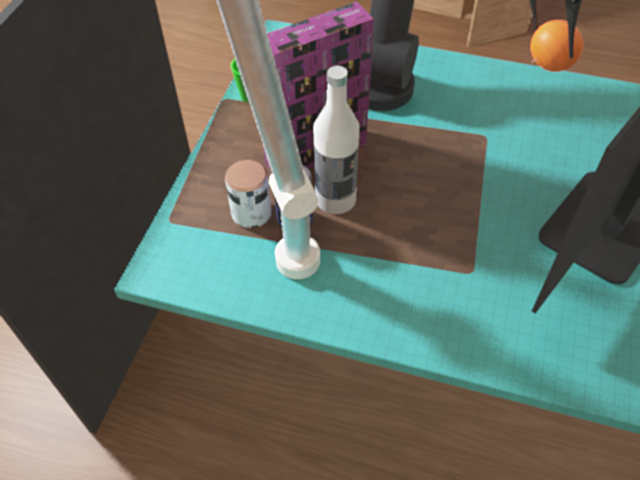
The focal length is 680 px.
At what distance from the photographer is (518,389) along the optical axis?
106.0 cm

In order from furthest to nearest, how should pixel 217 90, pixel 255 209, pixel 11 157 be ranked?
pixel 217 90
pixel 11 157
pixel 255 209

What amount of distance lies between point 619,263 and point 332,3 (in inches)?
90.63

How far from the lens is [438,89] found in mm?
1477

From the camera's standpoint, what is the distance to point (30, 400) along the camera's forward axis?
1.990 metres

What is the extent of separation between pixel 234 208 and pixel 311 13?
6.937 feet

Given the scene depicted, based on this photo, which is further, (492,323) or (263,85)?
(492,323)

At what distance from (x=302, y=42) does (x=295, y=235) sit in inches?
12.34

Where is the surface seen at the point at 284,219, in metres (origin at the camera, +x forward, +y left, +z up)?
(1.087, 0.057, 0.033)

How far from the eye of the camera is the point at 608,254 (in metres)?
1.199

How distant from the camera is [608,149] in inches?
30.36

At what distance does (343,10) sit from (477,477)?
1.296 m

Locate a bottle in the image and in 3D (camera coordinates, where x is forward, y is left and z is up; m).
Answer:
(336,148), at (1.134, -0.027, 0.152)

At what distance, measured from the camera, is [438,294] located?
1.165 meters

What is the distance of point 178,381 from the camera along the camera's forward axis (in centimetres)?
202.0

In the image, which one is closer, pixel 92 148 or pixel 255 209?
pixel 255 209

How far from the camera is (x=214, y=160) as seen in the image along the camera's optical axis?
1358 millimetres

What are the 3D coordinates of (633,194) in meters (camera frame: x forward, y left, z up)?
(1.124, -0.517, 0.075)
